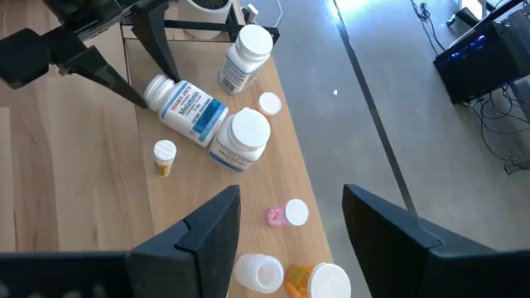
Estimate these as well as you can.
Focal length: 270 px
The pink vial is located 0.165 meters from the end effector's fingertips.
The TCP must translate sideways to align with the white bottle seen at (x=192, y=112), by 0.091 meters left.
